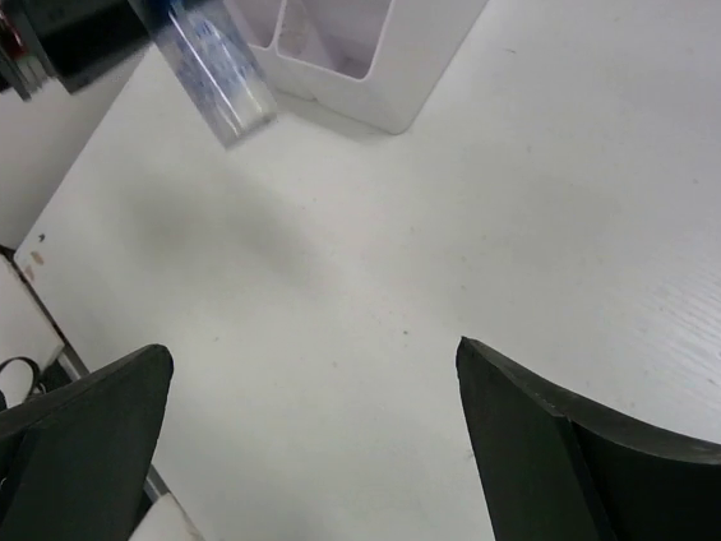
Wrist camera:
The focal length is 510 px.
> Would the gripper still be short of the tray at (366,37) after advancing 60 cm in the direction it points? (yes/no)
no
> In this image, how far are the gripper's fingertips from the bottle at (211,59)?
13.7 cm
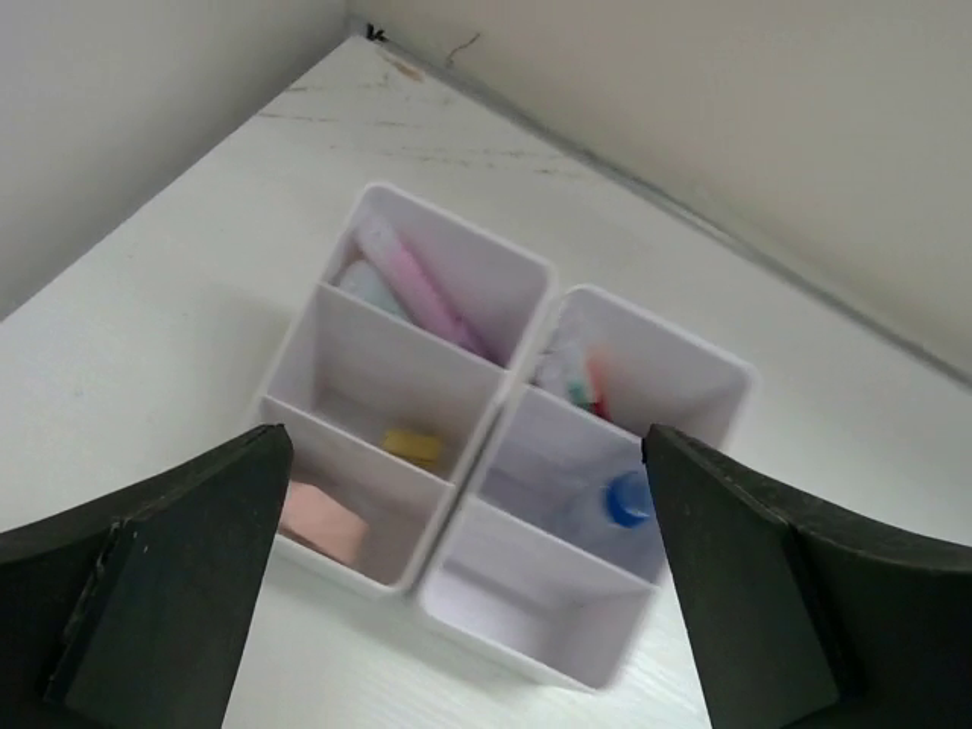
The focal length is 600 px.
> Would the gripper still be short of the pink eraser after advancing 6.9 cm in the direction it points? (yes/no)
no
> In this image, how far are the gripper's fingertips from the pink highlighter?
15.4 cm
